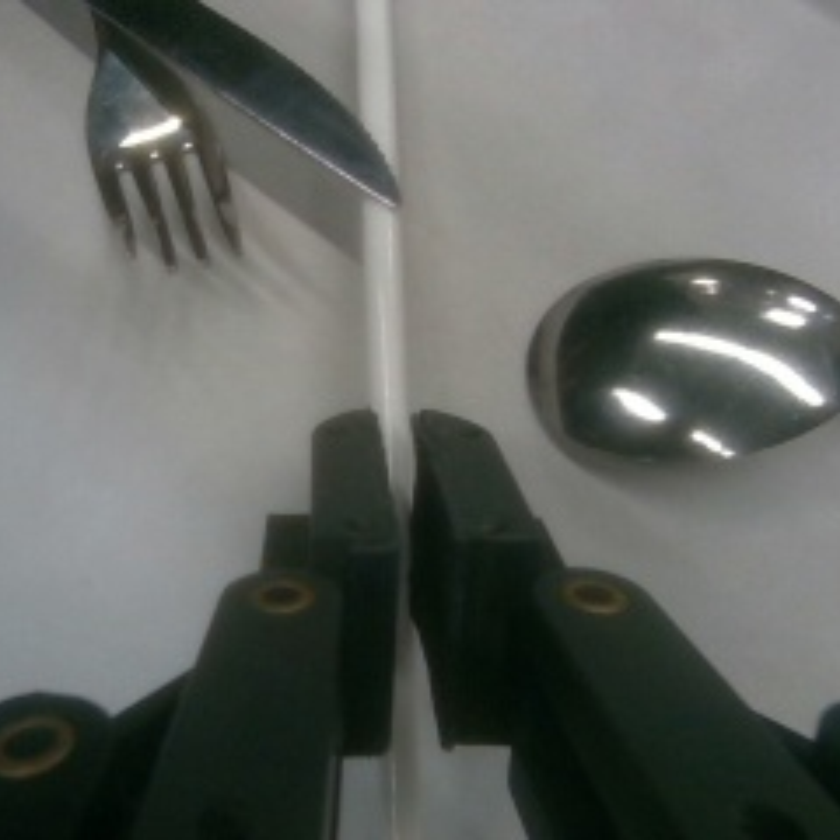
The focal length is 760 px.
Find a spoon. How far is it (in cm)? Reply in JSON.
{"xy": [698, 358], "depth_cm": 12.5}
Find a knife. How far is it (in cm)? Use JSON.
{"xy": [253, 89], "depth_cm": 12.8}
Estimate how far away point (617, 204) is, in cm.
14.4
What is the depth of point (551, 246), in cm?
14.1
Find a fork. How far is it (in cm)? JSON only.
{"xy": [152, 131], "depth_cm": 14.6}
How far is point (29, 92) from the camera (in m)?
0.155
